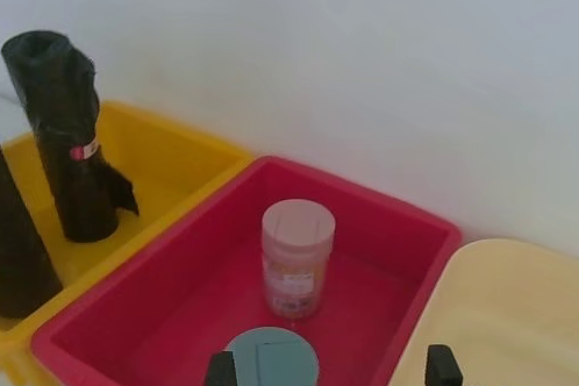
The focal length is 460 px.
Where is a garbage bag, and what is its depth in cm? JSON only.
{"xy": [50, 72], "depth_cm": 29.1}
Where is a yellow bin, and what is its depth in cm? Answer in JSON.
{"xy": [174, 163], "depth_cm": 43.7}
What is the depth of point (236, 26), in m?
0.350
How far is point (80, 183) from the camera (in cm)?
35.5
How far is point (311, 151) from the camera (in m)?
0.387
